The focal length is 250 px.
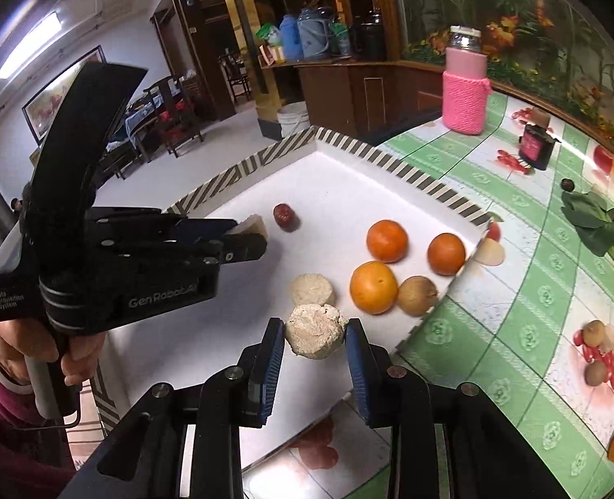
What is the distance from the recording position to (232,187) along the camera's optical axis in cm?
25.4

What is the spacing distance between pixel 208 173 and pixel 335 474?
2.290 meters

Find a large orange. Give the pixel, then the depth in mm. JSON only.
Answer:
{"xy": [374, 287], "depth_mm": 148}

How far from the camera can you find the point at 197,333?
174mm

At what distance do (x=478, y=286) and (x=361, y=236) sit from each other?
4.24 inches

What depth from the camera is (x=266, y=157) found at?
0.847ft

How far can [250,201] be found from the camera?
0.257 meters

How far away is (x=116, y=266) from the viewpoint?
77 millimetres

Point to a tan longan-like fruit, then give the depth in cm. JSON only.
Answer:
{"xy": [418, 295], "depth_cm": 14.3}

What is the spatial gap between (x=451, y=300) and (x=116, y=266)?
0.204 metres

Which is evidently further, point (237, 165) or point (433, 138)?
point (433, 138)

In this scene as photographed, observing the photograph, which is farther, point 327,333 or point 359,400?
point 327,333

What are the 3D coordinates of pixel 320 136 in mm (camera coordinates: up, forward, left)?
(135, 276, -16)

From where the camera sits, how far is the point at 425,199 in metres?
0.206

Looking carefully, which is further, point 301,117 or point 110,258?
point 301,117

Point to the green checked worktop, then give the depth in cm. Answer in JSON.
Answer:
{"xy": [489, 319], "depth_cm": 14.4}

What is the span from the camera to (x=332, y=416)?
0.127m

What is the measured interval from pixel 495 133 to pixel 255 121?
9.784 feet

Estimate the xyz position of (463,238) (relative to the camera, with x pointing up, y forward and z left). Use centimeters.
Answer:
(1.1, 18.8, -13.7)

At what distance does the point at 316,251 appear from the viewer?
205mm
